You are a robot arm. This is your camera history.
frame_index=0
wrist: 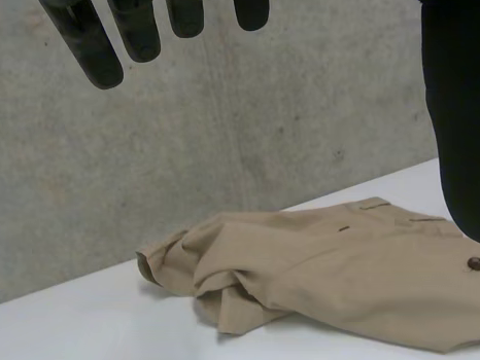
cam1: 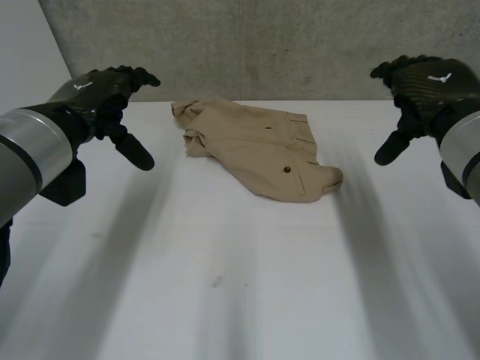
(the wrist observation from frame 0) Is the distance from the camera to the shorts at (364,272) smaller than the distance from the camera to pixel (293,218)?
yes

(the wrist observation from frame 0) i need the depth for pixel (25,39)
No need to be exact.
The camera is 0.61 m from pixel (25,39).

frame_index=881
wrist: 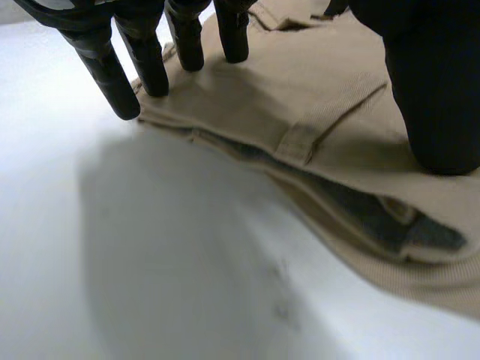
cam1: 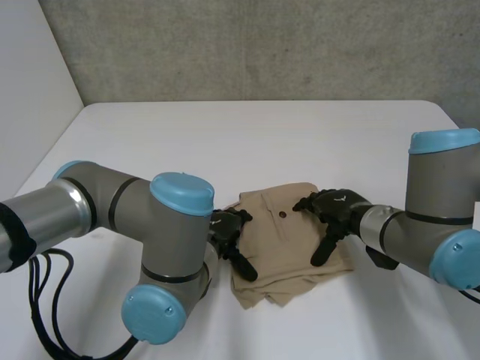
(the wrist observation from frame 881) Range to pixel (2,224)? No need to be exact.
Roughly 0.28 m from the viewpoint.

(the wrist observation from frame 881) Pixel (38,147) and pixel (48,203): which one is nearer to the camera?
Should be pixel (48,203).

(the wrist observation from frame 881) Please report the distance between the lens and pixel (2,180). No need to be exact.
It's about 0.31 m away.

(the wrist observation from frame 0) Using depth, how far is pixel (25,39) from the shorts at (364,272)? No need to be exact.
Straight line: 0.57 m.

